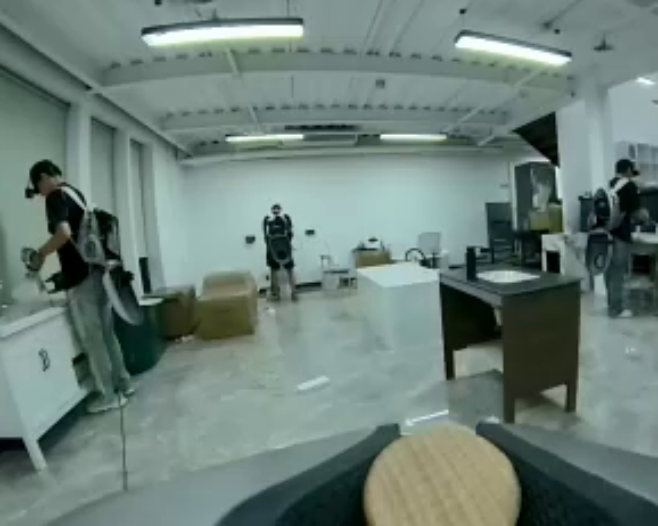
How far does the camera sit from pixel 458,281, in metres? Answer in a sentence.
I'd estimate 1.87 metres.
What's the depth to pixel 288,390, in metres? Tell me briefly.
Close to 2.47 metres.
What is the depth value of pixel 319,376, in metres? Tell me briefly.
2.65 metres or so.
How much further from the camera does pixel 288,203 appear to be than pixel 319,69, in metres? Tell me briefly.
Roughly 2.65 metres.
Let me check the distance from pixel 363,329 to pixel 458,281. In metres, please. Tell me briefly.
Straight line: 2.00 metres.
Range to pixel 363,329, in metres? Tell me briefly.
Somewhere near 3.73 metres.
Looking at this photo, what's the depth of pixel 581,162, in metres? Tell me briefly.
About 3.89 metres.
